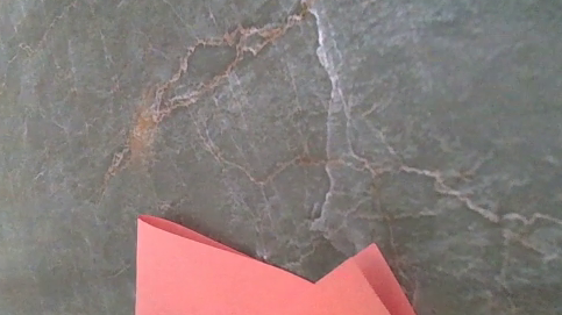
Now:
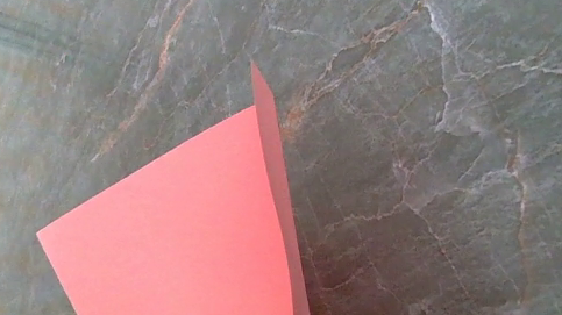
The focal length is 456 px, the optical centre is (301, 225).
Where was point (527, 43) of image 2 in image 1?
[451, 145]
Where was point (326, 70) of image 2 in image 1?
[180, 69]
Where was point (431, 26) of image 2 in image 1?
[317, 53]
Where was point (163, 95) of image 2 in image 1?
[2, 24]
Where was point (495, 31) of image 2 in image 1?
[407, 103]
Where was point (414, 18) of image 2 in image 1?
[296, 28]
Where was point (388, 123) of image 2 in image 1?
[253, 189]
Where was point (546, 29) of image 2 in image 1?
[483, 133]
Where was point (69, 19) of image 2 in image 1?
out of view
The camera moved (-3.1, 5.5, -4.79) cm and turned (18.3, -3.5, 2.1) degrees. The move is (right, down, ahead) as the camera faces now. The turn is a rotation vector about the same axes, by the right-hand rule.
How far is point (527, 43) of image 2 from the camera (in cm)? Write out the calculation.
Match in image 1: (451, 145)
Lens distortion: small
Without the rotation = (451, 145) rotated by (-18.3, 3.5, -2.1) degrees = (481, 286)
Disparity in y = 286 - 43 = 243 px
Pixels from centre = 286 - 225 = 61 px
Depth = (focal length · move down - pixels from centre · move ahead) / disparity = (456 · 5.5 - 61 · (-4.79)) / 243 = (2508 - (-292.19)) / 243 = 2800.19 / 243 = 11.5 cm
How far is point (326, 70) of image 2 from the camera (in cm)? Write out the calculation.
Match in image 1: (180, 69)
Lens distortion: small
Without the rotation = (180, 69) rotated by (-18.3, 3.5, -2.1) degrees = (212, 225)
Disparity in y = 225 - 70 = 155 px
Pixels from centre = 225 - 225 = 0 px
Depth = (focal length · move down - pixels from centre · move ahead) / disparity = (456 · 5.5 - 0 · (-4.79)) / 155 = (2508 - 0) / 155 = 2508 / 155 = 16.2 cm
